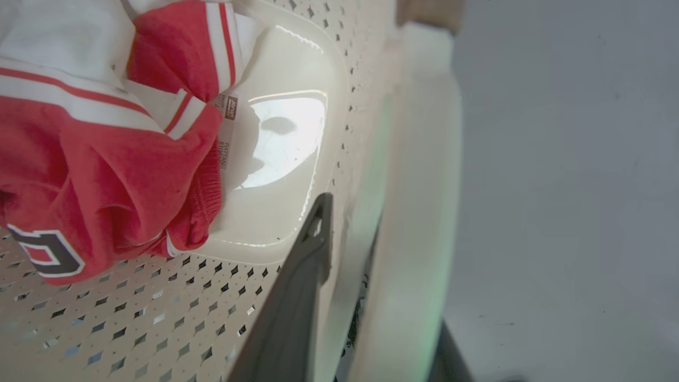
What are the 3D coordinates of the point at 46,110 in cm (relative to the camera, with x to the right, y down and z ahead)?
(-15.1, -4.1, 13.9)

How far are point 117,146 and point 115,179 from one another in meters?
0.019

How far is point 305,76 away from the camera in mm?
234

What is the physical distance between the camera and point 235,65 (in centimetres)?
21.3

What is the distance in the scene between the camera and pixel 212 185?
22.9 centimetres

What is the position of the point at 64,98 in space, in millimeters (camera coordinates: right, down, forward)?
(-140, -47, 138)

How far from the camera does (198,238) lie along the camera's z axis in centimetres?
23.2

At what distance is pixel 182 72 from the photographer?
7.81 inches

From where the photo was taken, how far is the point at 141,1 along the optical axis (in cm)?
17.5

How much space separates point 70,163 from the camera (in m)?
0.143

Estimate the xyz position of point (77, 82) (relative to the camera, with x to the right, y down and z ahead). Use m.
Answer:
(-0.135, -0.056, 0.140)

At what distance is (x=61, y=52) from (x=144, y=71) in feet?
0.166

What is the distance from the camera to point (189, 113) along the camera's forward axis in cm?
19.0

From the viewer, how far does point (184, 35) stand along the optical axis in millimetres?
187
